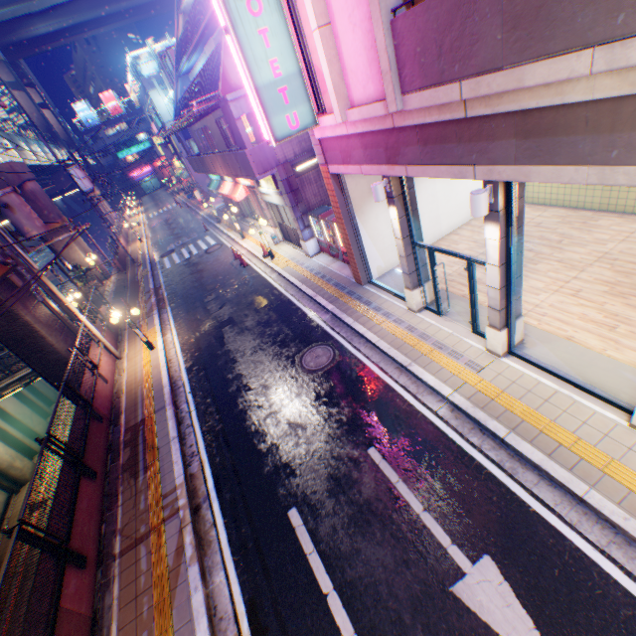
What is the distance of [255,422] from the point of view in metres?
8.94

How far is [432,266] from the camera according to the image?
8547mm

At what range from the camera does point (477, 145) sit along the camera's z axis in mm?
5301

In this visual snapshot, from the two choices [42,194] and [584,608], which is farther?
[42,194]

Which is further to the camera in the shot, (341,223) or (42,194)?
(42,194)

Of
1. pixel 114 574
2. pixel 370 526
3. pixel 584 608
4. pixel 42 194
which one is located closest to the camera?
pixel 584 608

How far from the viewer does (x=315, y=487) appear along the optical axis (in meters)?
6.93

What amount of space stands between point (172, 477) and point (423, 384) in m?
6.85

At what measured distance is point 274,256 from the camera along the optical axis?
17.4m

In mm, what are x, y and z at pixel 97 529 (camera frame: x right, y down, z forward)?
(-5183, 4973, 7488)

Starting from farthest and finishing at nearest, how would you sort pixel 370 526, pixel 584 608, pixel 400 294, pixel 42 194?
pixel 42 194, pixel 400 294, pixel 370 526, pixel 584 608

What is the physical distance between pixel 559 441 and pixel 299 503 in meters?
5.20

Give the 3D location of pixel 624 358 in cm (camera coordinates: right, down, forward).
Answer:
(643, 84, 667)

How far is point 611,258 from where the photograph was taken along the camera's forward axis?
902 centimetres

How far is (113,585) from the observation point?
650cm

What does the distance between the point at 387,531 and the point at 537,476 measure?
288 centimetres

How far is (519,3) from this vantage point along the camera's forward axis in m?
3.71

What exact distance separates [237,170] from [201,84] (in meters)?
4.50

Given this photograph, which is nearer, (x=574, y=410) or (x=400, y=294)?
(x=574, y=410)

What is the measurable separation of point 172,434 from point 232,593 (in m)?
4.71

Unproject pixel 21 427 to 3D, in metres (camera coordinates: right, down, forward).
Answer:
(-19.76, 7.32, 21.19)

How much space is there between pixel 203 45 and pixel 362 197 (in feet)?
53.0

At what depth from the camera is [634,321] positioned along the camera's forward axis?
726 cm
